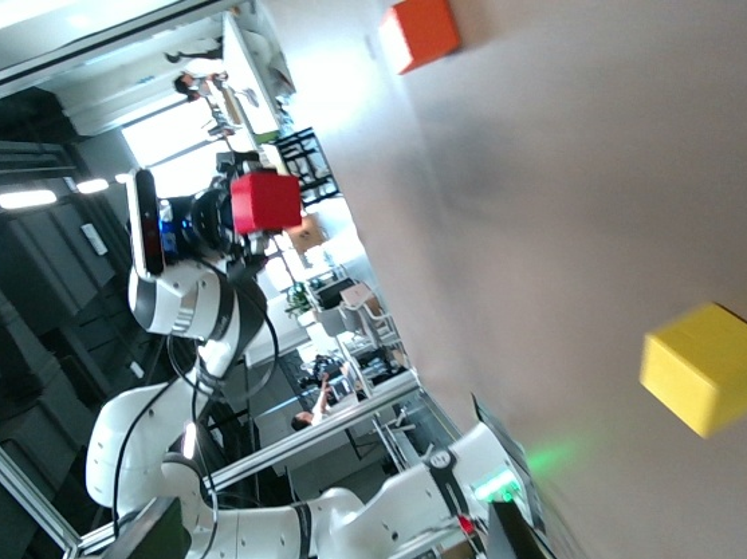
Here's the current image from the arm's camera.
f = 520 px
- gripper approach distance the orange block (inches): 12
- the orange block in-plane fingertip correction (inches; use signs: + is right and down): +2, -11
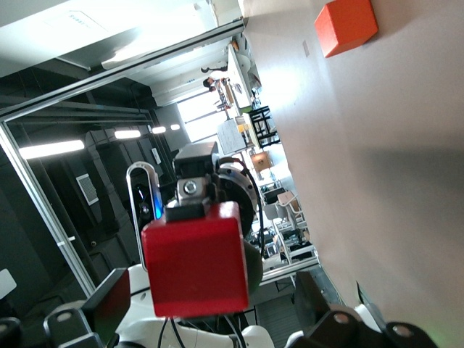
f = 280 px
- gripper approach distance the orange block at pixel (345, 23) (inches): 7
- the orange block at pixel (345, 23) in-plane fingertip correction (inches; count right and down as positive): +5, -8
